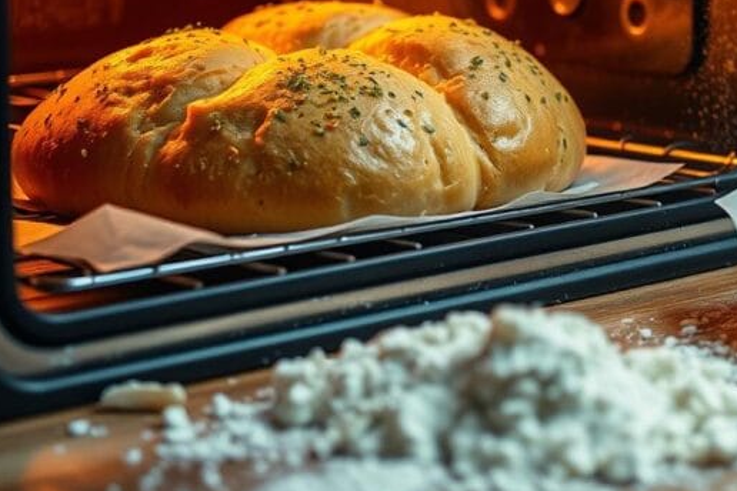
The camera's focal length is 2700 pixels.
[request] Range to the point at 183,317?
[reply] About 109.7cm.
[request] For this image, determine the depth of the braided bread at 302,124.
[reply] About 121.2cm.
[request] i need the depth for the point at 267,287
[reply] About 111.7cm.
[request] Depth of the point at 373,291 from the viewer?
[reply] About 115.1cm.
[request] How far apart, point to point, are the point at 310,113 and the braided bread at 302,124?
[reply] About 0.8cm.
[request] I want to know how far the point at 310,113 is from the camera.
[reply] About 121.8cm.
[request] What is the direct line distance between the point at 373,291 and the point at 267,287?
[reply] About 5.2cm.
